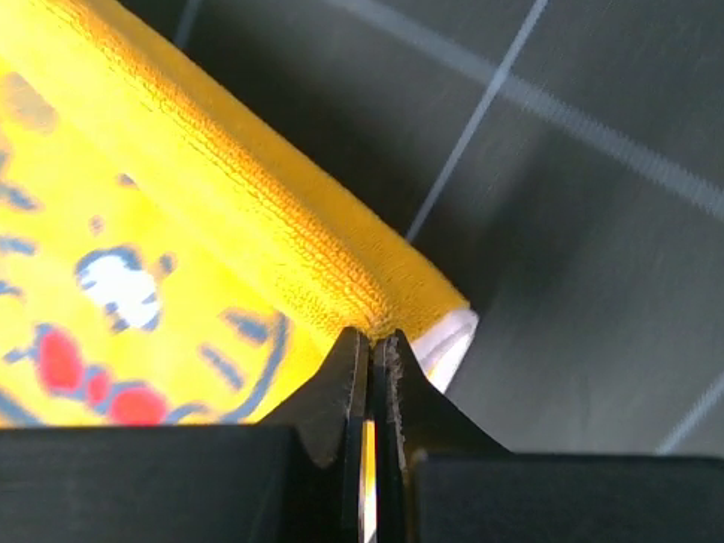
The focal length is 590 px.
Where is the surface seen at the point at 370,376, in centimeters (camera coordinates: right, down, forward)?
(0.2, 2.0, 11.1)

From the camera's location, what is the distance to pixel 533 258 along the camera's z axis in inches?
7.01

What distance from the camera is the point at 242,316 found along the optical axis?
21.8cm

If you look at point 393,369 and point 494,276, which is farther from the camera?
point 494,276

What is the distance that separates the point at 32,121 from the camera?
23.1 cm

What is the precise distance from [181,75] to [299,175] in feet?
0.145

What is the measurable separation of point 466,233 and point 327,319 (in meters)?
0.062

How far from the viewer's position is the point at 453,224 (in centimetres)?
18.5

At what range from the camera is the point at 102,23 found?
0.528ft

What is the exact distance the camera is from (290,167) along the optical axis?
163 mm

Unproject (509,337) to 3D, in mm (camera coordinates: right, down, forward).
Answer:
(47, 21, 186)

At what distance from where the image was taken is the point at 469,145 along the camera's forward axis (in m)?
0.178

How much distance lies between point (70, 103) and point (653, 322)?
0.600 ft

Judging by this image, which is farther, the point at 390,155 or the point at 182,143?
the point at 390,155

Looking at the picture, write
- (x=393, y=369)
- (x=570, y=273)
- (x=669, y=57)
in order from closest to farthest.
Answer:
(x=393, y=369) → (x=669, y=57) → (x=570, y=273)

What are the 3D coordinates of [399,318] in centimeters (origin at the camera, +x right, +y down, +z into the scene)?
(0.9, 1.2, 14.4)

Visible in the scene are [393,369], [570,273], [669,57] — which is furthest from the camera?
[570,273]

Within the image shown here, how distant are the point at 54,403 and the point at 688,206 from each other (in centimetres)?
25.6

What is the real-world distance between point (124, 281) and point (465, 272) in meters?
0.135

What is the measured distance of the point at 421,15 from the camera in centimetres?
17.6

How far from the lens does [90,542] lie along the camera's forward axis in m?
0.031

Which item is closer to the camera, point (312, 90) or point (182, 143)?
point (182, 143)
